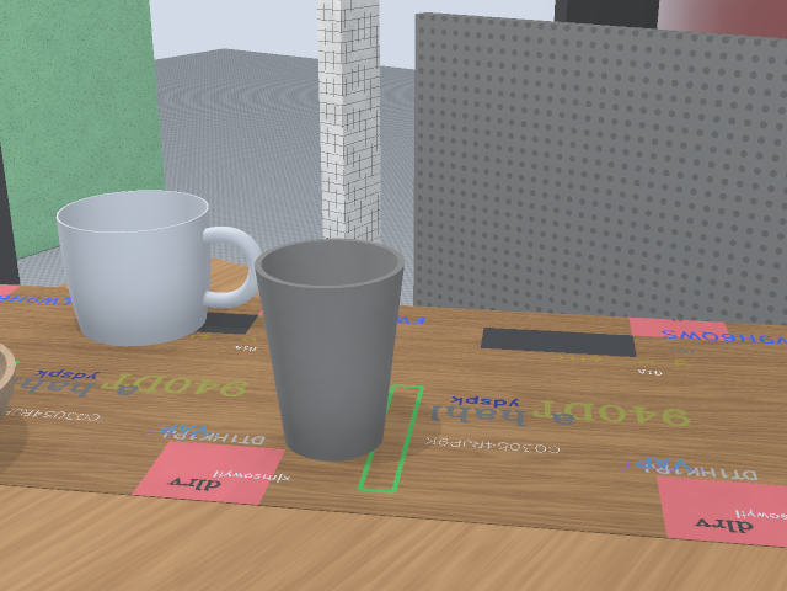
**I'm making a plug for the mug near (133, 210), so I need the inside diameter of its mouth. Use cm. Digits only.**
8.8

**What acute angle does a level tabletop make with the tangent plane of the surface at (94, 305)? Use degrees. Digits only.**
83

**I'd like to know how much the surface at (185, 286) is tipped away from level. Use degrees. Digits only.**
85

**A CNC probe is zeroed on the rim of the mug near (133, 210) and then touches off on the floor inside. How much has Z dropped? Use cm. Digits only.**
7.1

